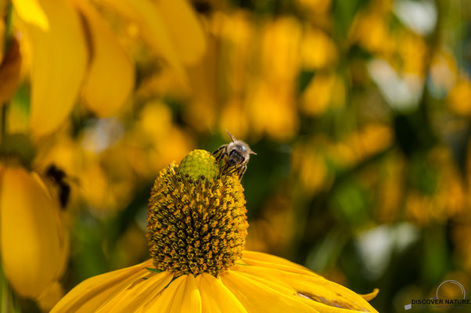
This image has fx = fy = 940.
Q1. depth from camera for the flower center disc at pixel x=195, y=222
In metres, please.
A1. 0.174 metres

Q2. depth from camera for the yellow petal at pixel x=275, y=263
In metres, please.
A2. 0.173 metres

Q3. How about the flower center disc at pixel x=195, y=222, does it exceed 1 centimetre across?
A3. Yep

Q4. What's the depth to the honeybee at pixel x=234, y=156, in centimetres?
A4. 19.8 centimetres

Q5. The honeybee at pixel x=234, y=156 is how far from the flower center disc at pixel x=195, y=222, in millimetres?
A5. 28 millimetres

